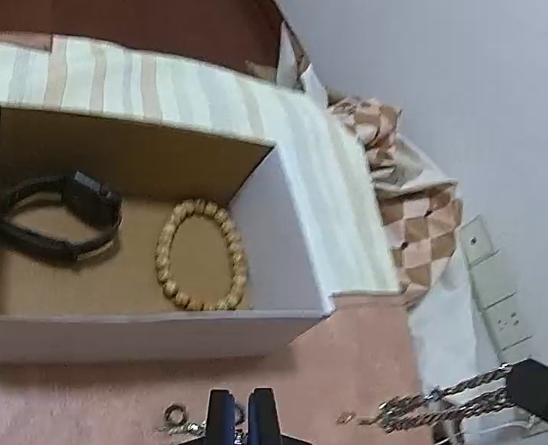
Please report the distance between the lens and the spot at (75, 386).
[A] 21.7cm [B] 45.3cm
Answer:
A
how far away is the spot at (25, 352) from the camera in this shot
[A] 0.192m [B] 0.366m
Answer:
A
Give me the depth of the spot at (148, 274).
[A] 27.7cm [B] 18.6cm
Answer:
A
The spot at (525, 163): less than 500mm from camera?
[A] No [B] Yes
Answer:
A
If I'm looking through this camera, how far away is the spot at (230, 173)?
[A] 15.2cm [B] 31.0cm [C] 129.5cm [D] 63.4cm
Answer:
B
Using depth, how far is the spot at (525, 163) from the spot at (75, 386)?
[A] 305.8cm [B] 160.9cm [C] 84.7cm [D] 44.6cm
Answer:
C
